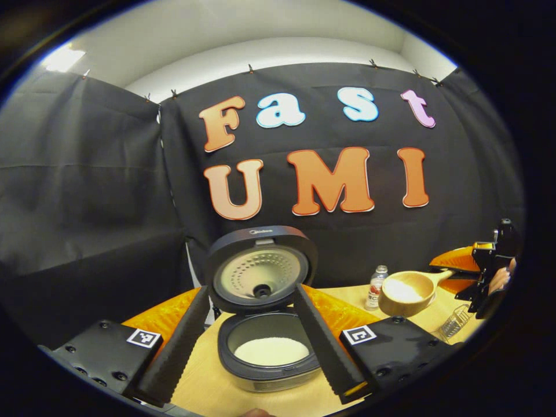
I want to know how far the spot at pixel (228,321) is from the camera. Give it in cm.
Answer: 35.4 cm
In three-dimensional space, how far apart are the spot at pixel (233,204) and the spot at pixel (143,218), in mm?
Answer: 452 mm
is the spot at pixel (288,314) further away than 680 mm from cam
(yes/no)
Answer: no
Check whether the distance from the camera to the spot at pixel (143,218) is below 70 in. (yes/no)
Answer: yes
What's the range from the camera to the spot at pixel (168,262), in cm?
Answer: 78.9 cm
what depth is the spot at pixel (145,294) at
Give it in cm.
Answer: 57.8 cm
